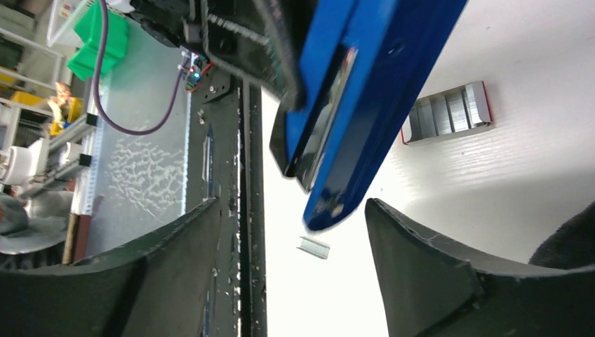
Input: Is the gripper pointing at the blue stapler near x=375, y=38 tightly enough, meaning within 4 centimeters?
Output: no
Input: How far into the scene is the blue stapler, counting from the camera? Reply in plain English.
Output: The blue stapler is at a depth of 9.9 centimeters.
